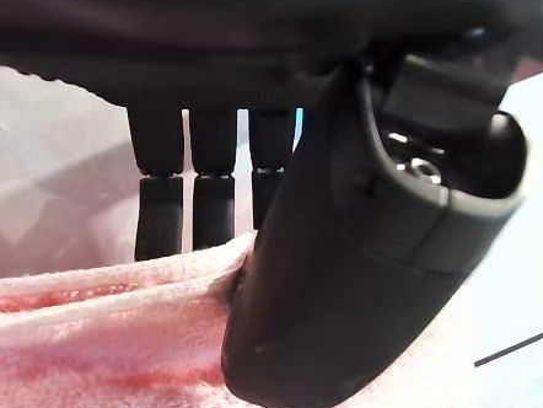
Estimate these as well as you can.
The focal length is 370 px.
farther item, the spot at column 21, row 199 vs the spot at column 312, row 116 ... spot at column 21, row 199
the spot at column 42, row 165 or the spot at column 256, row 150 in front ... spot at column 256, row 150
camera range to the spot at column 306, row 184 (cm) ... 6.1
the spot at column 306, row 184 distance from the spot at column 17, row 133 (cm) ... 17.0
